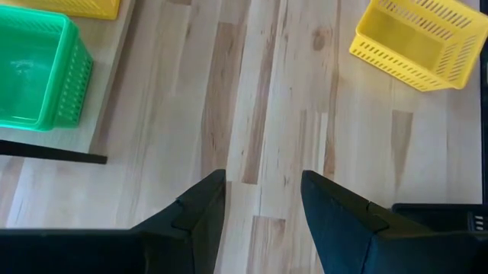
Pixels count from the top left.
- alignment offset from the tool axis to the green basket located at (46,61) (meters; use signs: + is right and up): (-0.252, +0.043)
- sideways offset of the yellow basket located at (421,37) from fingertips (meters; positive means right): +0.257
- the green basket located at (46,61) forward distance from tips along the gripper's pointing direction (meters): 0.213
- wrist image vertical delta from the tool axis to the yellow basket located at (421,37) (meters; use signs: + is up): +0.074
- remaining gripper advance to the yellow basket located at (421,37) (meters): 0.308
